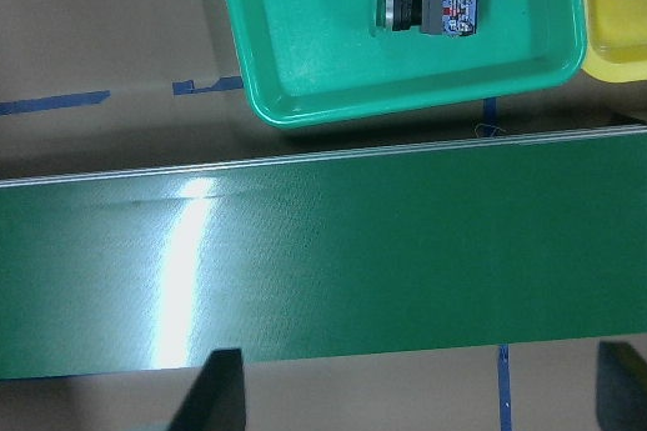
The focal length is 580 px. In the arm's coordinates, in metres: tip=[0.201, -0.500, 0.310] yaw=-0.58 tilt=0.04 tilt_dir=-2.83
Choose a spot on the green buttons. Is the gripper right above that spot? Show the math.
Green buttons: at (429, 9)
Where the gripper would land: (400, 181)
Gap right in the image ≈ 0.022 m
Gap up in the image ≈ 0.118 m
Image right, in the arm's axes = (cos(yaw), sin(yaw)) = (cos(-0.58), sin(-0.58)) = (0.836, -0.548)
Image up, in the arm's axes = (-sin(yaw), cos(yaw)) = (0.548, 0.836)
Move = gap right × image right + gap up × image up = 0.022 × (0.836, -0.548) + 0.118 × (0.548, 0.836) = (0.083, 0.087) m
Goal = tip + move = (0.201, -0.500) + (0.083, 0.087) = (0.284, -0.413) m
Distance to move = √(0.083² + 0.087²) = 0.120 m
Lined up (within 0.02 m)? 0.120 ≥ 0.02, so no
